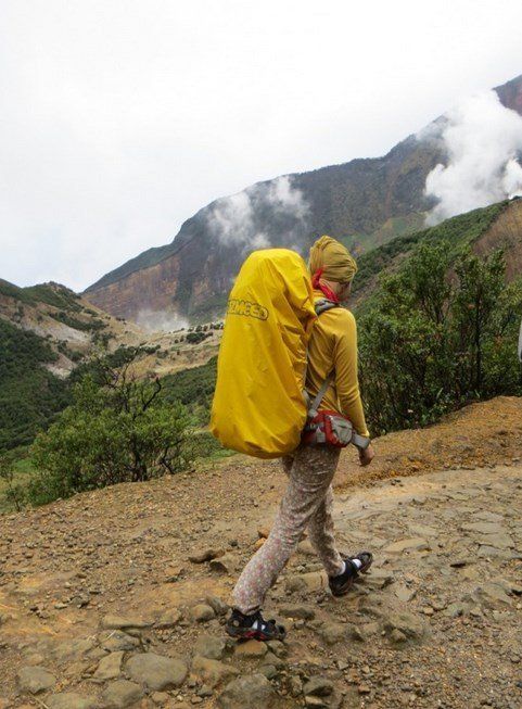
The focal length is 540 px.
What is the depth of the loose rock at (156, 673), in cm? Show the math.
Endpoints: (125, 665), (185, 679)
True size ≈ 35.5 cm
Size in pixels = √((185 − 125)² + (679 − 665)²) = 62 px
Distance from the camera = focal length × true size / size in pixels = 540 × 35.5 / 62 = 309.2 cm
